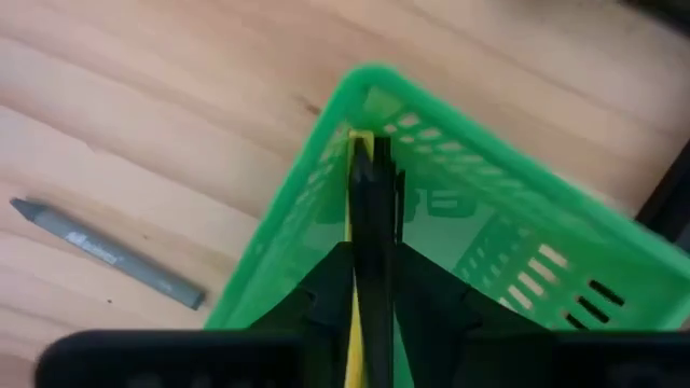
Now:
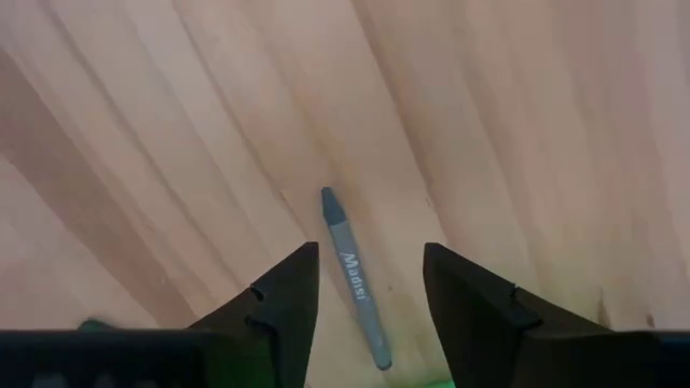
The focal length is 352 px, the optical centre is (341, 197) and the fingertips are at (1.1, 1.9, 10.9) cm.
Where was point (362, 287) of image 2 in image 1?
[107, 252]
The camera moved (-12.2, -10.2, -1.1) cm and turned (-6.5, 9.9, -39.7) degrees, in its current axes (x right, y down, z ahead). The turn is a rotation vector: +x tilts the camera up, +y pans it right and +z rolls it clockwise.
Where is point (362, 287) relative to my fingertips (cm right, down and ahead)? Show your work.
In image 1: (107, 252)
Lens distortion: small
Corrected for the turn = (107, 252) rotated by (6.5, -9.9, 39.7) degrees = (44, 9)
Shift in x = 44 - 362 = -318 px
Pixels from centre = 44 - 341 = -297 px
Depth = (focal length * move right - pixels from centre * move ahead) / shift = (352 * (-12.2) - (-297) * (-1.1)) / (-318) = (-4294.4 - 326.7) / (-318) = -4621.1 / (-318) = 14.5 cm
Right of the camera = (x - centre x) * depth / focal length = (362 - 341) * 14.5 / 352 = 0.9 cm
Down from the camera = (y - centre y) * depth / focal length = (287 - 197) * 14.5 / 352 = 3.7 cm
Offset = (right, down, depth) - fingertips = (0.9, 3.7, 14.5) - (1.1, 1.9, 10.9) = (-0.2, 1.8, 3.6) cm
Would the fingertips close on that exact spot? no
